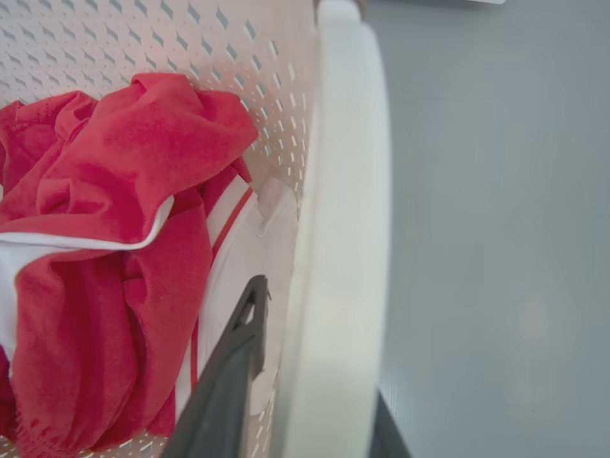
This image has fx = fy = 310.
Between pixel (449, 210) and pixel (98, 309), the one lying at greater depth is pixel (449, 210).
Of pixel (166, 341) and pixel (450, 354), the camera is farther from pixel (450, 354).
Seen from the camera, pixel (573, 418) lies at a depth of 16.9 cm.
